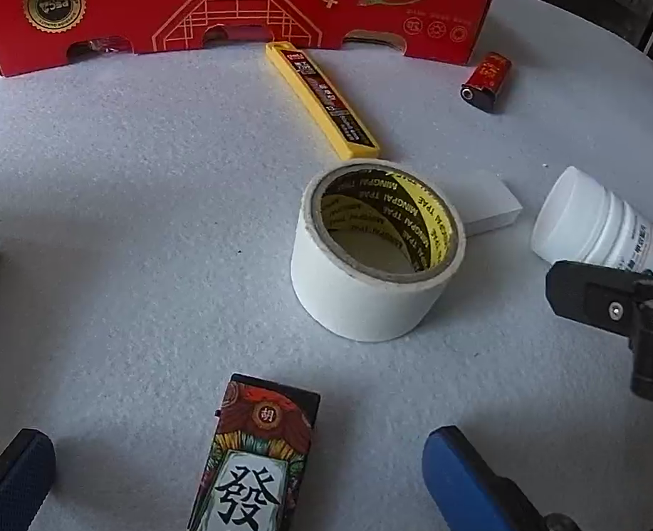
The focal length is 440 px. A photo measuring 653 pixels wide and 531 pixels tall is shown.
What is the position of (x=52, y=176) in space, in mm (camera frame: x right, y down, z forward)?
(-108, -39, 148)

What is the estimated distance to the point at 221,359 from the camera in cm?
11.9

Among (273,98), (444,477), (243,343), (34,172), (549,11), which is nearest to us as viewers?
(444,477)

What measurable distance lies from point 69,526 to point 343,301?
0.313 ft

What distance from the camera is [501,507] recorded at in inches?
2.92

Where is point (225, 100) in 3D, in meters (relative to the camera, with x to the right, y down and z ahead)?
(-0.043, -0.077, 0.188)

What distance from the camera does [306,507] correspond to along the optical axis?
0.328ft

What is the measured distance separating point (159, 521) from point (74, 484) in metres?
0.026

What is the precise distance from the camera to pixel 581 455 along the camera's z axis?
12.1 cm

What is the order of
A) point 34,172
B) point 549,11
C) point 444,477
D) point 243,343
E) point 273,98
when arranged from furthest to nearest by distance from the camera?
point 549,11, point 273,98, point 34,172, point 243,343, point 444,477

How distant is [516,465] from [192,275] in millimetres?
118

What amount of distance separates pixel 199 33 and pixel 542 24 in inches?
13.67

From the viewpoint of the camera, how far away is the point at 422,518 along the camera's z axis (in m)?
0.103

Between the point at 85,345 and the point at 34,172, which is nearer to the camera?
the point at 85,345

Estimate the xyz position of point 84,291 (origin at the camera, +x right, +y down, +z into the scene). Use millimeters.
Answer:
(-76, 7, 123)

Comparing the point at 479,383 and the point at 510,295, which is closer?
the point at 479,383

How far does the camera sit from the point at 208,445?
105mm

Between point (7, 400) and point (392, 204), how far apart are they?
0.442 feet

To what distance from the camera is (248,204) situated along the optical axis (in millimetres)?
153

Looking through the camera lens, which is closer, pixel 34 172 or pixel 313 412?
pixel 313 412

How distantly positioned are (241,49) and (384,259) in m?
0.151

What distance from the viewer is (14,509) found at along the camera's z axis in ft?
0.215

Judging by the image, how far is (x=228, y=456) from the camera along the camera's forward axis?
98 millimetres
